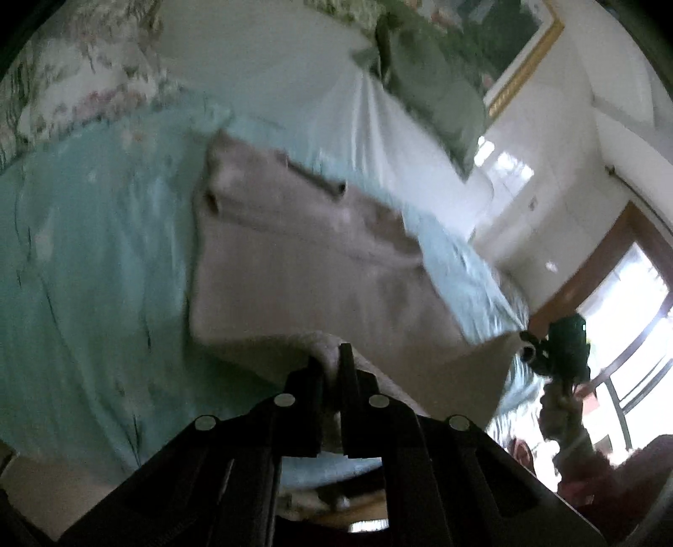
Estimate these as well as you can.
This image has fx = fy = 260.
Say the depth of the green cushion at (429, 97).
(1) 46 inches (2) 13 inches (3) 24 inches (4) 7 inches
(3)
Estimate the distance that separates the small pinkish-grey garment at (303, 261) and the white pillow at (315, 109).
(1) 20 inches (2) 10 inches (3) 5 inches
(1)
The small pinkish-grey garment at (303, 261) or the white pillow at (315, 109): which one is farther away from the camera?
(1) the white pillow (2) the small pinkish-grey garment
(1)
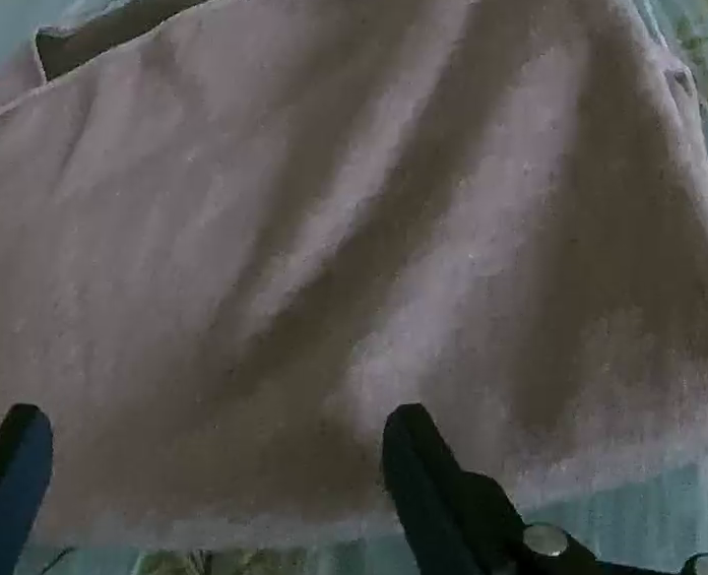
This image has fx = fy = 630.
Say the depth of the surface at (432, 439).
(1) 6 inches (2) 4 inches (3) 8 inches (4) 3 inches
(2)
Estimate the distance that separates the surface at (409, 53) and the surface at (585, 239).
(1) 2 inches (2) 10 inches (3) 4 inches (4) 6 inches
(3)
The surface at (2, 23) or the surface at (559, 350): which one is farther away from the camera?
(1) the surface at (2, 23) (2) the surface at (559, 350)
(1)
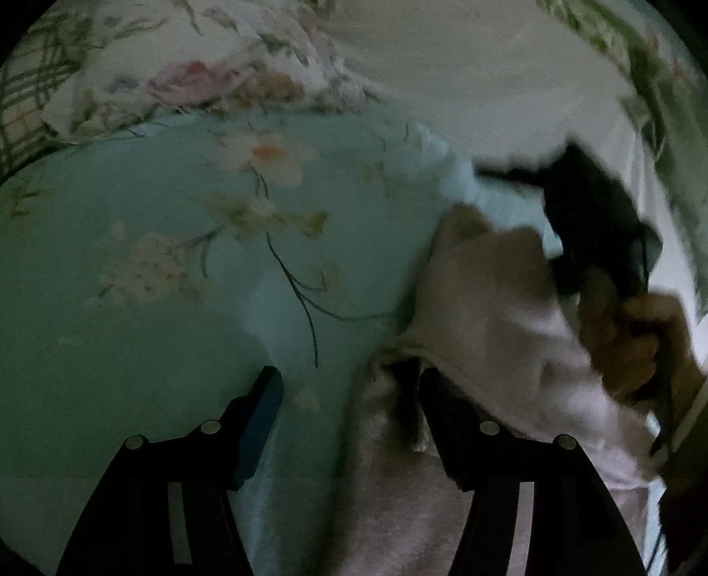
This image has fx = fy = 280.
Say the depth of the surface at (197, 192).
(1) 4 inches (2) 6 inches (3) 3 inches (4) 9 inches
(2)
Estimate the distance that separates the surface at (216, 242) and the turquoise floral sheet at (152, 312). (in inches) Round it.
2 inches.
The surface at (362, 163) or the turquoise floral sheet at (152, 312): which one is farther away from the camera?
(1) the turquoise floral sheet at (152, 312) (2) the surface at (362, 163)
(2)
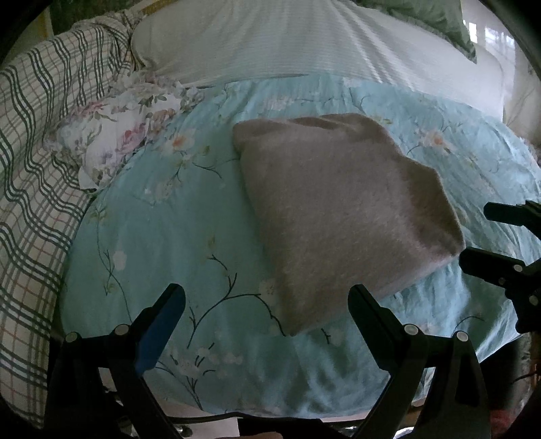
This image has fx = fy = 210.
Say the depth of the blue flowered quilt at (162, 236).
(1) 10 inches (2) 5 inches (3) 7 inches
(1)
Estimate the distance that separates the blue flowered quilt at (162, 236) and the grey folded cloth at (338, 216).
(1) 4 inches (2) 9 inches (3) 2 inches
(2)
The surface at (361, 289) or the small flowered cloth at (112, 138): which one is farther away from the camera?
(1) the surface at (361, 289) (2) the small flowered cloth at (112, 138)
(2)
